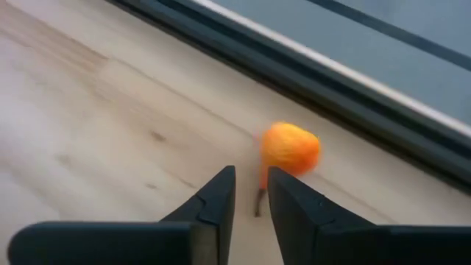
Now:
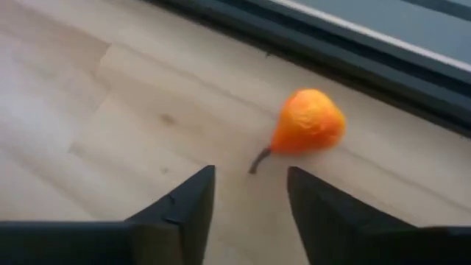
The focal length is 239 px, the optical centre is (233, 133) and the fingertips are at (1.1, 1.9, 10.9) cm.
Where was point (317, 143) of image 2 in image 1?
[296, 170]
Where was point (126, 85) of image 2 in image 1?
[120, 99]
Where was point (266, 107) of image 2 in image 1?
[251, 132]
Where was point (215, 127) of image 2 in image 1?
[201, 147]
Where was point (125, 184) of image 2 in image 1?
[112, 197]
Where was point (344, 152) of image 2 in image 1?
[318, 179]
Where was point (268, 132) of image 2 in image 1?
[251, 156]
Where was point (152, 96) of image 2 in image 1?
[144, 112]
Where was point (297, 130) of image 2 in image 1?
[278, 158]
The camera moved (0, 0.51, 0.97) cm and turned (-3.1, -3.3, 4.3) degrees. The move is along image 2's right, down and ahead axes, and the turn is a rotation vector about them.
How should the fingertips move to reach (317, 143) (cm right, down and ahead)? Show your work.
In image 1: (296, 170)
Lens distortion: small
With the camera's turn undone = (296, 170) rotated by (3.1, 3.3, -4.3) degrees = (313, 152)
Parallax in y = 152 - 143 = 9 px, too small to triangulate
Depth ≈ 11.0 cm
Right of the camera = (x - centre x) × depth / focal length = (317 - 233) × 11.0 / 239 = 3.9 cm
Down from the camera = (y - centre y) × depth / focal length = (143 - 133) × 11.0 / 239 = 0.5 cm
From the fingertips = (right, down, depth) - fingertips = (3.9, 0.5, 11.0) - (1.1, 1.9, 10.9) = (2.8, -1.4, 0.1) cm
Between the fingers? maybe
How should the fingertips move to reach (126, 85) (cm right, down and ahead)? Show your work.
In image 1: (120, 99)
Lens distortion: small
With the camera's turn undone = (120, 99) rotated by (3.1, 3.3, -4.3) degrees = (133, 95)
Parallax in y = 95 - 85 = 10 px
Pixels from centre = 95 - 133 = -38 px
Depth = (focal length × move down - pixels from centre × move ahead) / parallax = (239 × 0.51 - (-38) × 0.97) / 10 = (121.89 - (-36.86)) / 10 = 158.75 / 10 = 15.9 cm
Right of the camera = (x - centre x) × depth / focal length = (126 - 233) × 15.9 / 239 = -7.1 cm
Down from the camera = (y - centre y) × depth / focal length = (85 - 133) × 15.9 / 239 = -3.2 cm
From the fingertips = (right, down, depth) - fingertips = (-7.1, -3.2, 15.9) - (1.1, 1.9, 10.9) = (-8.2, -5.1, 5.0) cm
Between the fingers? no
